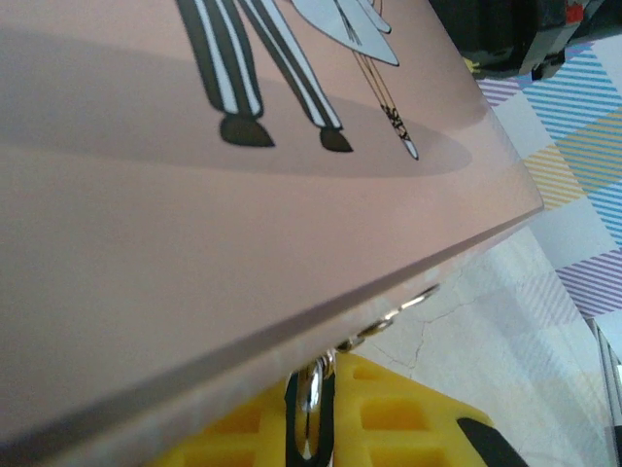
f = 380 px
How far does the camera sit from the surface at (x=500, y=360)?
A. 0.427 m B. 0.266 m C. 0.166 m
B.
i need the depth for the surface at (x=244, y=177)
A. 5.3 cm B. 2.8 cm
A.
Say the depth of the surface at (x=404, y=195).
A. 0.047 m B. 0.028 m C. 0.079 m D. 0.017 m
C.
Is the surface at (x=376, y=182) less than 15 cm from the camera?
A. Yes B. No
A.
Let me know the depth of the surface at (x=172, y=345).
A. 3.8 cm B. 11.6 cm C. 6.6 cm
A.
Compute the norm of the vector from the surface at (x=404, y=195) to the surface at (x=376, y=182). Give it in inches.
0.3 in
